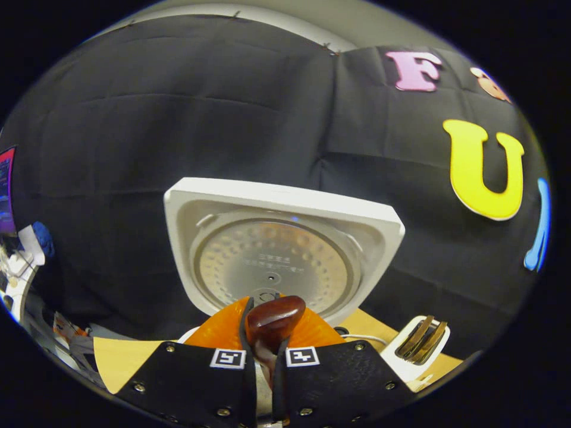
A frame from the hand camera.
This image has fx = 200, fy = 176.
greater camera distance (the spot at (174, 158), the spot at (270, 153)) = spot at (270, 153)
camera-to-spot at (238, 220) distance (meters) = 0.158
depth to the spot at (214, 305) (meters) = 0.203
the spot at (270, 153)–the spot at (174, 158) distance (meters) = 0.359
